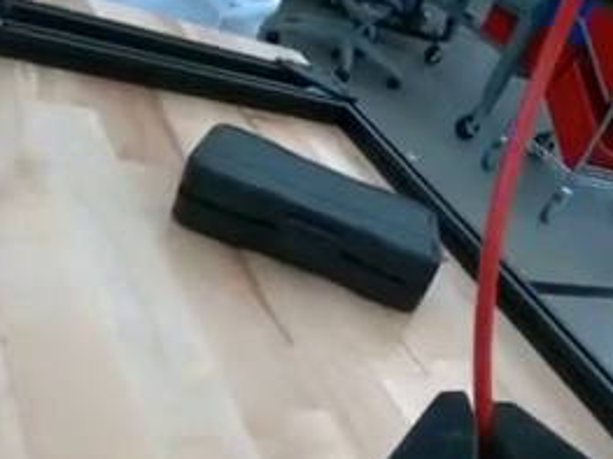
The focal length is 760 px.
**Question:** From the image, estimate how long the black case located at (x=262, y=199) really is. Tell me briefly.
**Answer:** Estimated 15.2 cm.

